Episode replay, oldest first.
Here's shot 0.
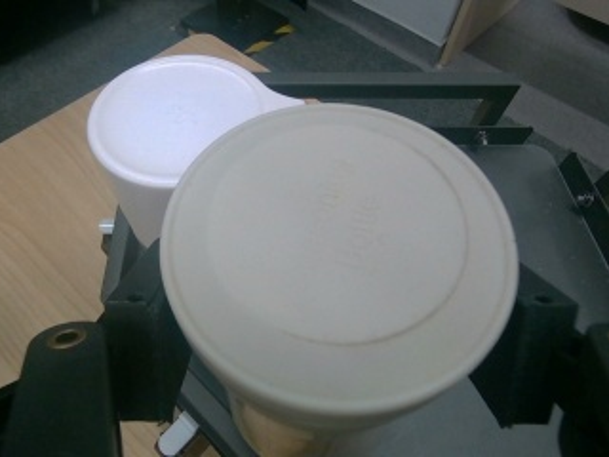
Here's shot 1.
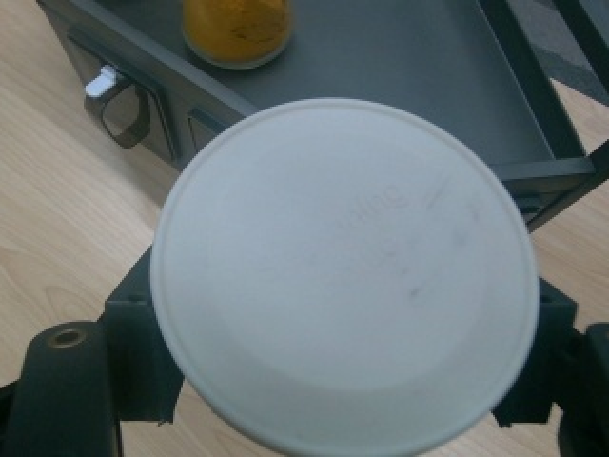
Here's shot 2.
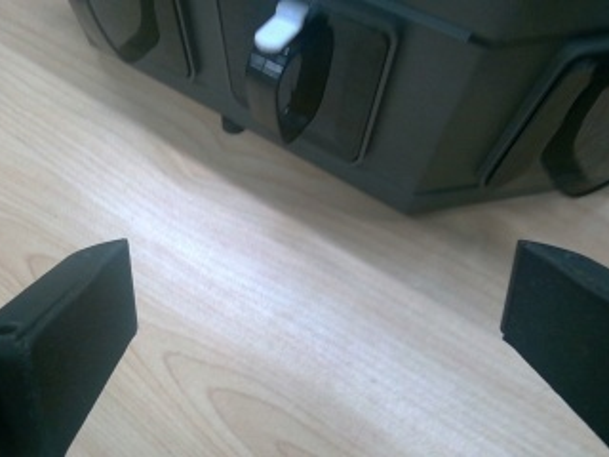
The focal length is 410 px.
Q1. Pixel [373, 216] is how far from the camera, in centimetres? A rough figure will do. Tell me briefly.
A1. About 23 cm.

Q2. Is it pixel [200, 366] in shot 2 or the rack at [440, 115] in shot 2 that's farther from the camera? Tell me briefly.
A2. Looks like pixel [200, 366] in shot 2.

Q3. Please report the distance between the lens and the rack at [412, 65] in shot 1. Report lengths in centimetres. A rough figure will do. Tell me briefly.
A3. Roughly 25 cm.

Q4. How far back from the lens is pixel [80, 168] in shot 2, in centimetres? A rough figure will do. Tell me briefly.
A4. Somewhere near 24 cm.

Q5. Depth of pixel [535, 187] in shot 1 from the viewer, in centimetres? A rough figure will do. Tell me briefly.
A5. 22 cm or so.

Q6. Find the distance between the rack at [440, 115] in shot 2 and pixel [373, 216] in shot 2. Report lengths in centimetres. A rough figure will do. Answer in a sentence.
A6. It's about 8 cm.

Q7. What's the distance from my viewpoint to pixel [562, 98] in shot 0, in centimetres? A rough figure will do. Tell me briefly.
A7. Maybe 147 cm.

